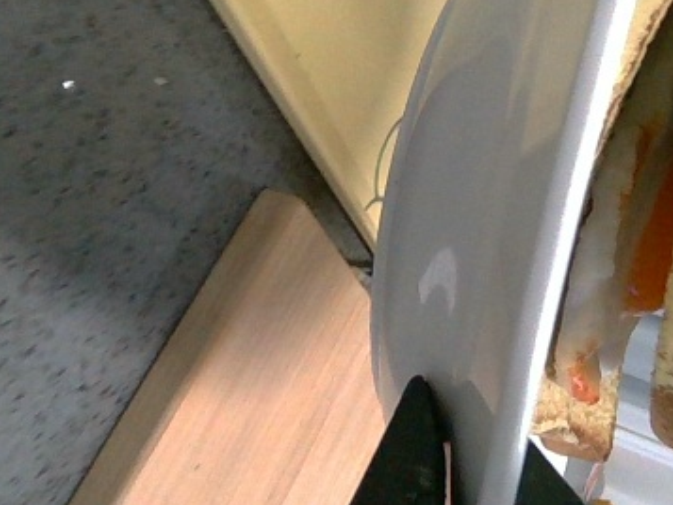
what depth is the spot at <127, 134> at

18.7cm.

Find the distance between the spot at <95, 326> and the spot at <442, 387>.

12.8cm.

From where this photo was taken, how far away is the spot at <95, 326>?

19.3cm.

How much is the distance from the spot at <592, 108> to the spot at <153, 21>?

14.4cm.

is the camera less than 9cm away from the spot at <153, 21>

No.

